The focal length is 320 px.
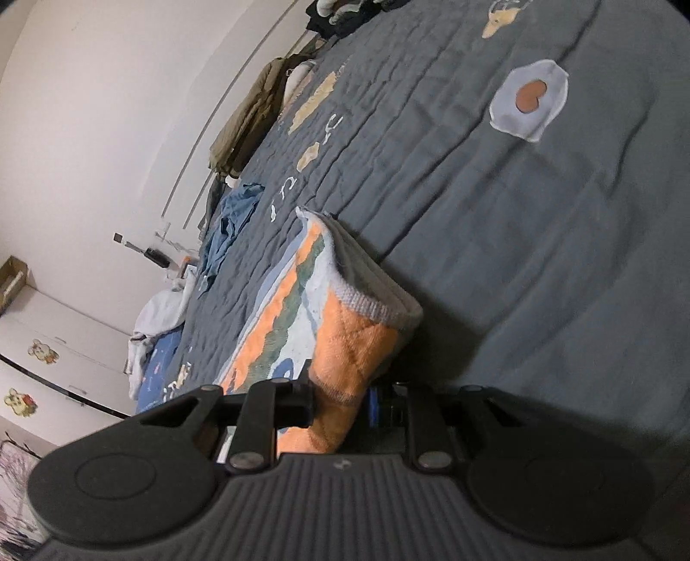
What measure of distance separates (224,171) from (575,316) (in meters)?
1.52

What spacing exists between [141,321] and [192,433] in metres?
1.34

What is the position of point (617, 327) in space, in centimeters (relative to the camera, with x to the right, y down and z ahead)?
(8.9, 1.2, 7.5)

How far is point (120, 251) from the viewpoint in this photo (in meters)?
1.78

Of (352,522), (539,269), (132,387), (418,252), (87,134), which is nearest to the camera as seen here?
(352,522)

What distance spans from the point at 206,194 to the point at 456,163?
1.76 m

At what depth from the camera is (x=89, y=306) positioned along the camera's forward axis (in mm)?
1907

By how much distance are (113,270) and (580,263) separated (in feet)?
7.95

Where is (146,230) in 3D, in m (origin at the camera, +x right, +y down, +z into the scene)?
(-1.241, -0.387, 1.745)

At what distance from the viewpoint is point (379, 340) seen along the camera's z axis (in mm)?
106

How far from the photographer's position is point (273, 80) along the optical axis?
120.1 cm

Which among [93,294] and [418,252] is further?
[93,294]

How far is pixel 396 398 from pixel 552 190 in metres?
0.11

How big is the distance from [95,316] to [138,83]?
1.73 m

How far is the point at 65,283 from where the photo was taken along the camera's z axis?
1749 mm

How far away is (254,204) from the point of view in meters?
0.67

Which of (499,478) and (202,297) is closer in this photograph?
(499,478)

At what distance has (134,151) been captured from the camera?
1442 millimetres

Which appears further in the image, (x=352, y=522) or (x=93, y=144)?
(x=93, y=144)

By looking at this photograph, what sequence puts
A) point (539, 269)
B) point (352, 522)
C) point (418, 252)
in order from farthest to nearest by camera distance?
point (418, 252), point (539, 269), point (352, 522)

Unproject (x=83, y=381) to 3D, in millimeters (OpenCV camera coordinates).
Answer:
(-1700, 592, 1548)

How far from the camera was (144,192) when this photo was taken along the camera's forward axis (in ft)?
5.18

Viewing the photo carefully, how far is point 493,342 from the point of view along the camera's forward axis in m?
0.12
